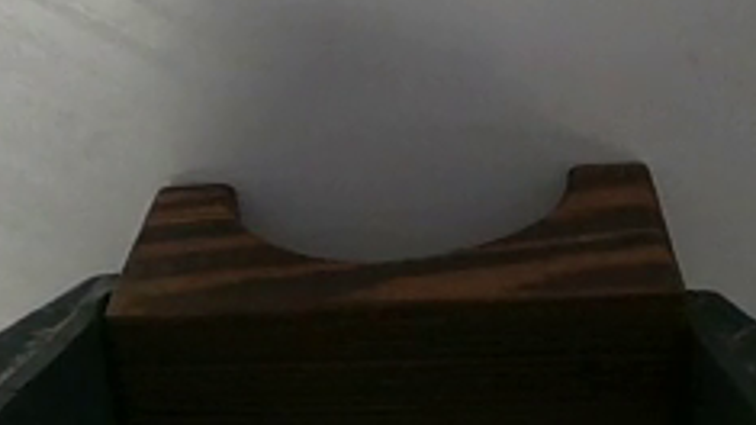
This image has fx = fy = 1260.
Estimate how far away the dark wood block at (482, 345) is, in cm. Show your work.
Physical size ≈ 6.0 cm
Edge pixels: (118, 364), (687, 335)
Apparent size = √((687 − 118)² + (364 − 335)²) = 570 px
Depth = focal length × physical size ÷ apparent size = 1260 × 6.0 ÷ 570 = 13.3 cm
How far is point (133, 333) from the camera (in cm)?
13.0
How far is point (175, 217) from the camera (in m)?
0.148
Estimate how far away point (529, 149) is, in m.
0.150
